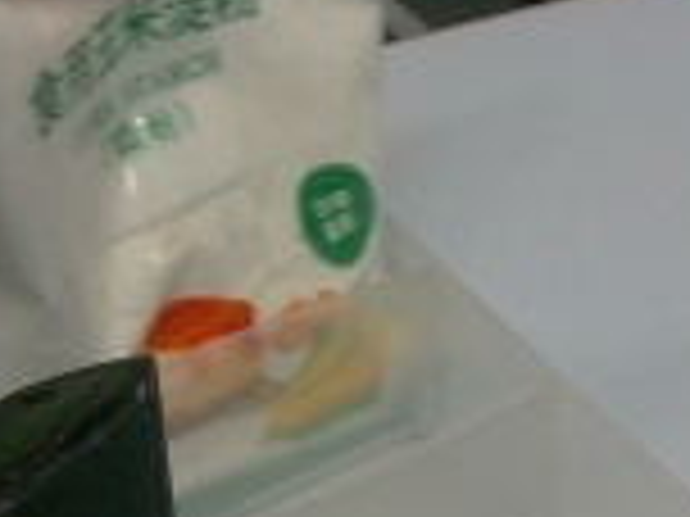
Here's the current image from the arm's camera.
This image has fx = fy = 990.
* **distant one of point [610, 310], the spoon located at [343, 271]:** Spoon not visible
* **point [515, 70] vs point [188, 337] farther:** Point [515, 70]
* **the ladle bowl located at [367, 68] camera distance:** No ladle bowl in view
* **pixel of the bag:** [165, 120]
